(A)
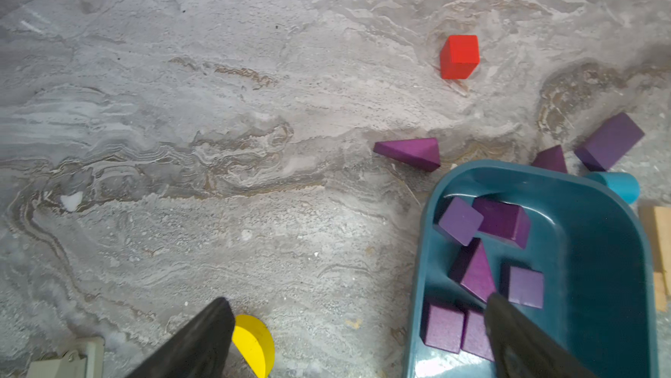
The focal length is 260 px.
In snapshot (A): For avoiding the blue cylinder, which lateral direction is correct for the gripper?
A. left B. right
A.
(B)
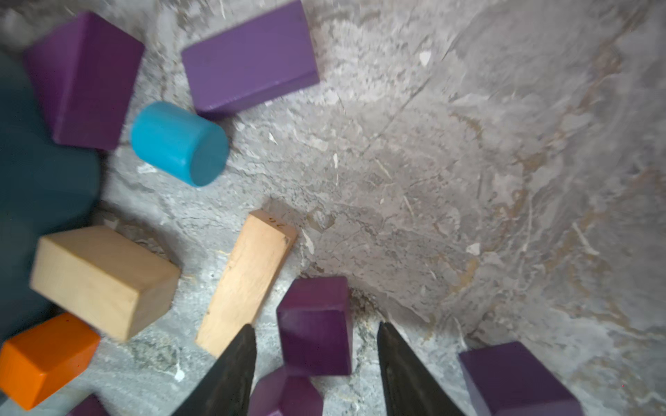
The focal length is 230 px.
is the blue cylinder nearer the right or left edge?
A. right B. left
B.
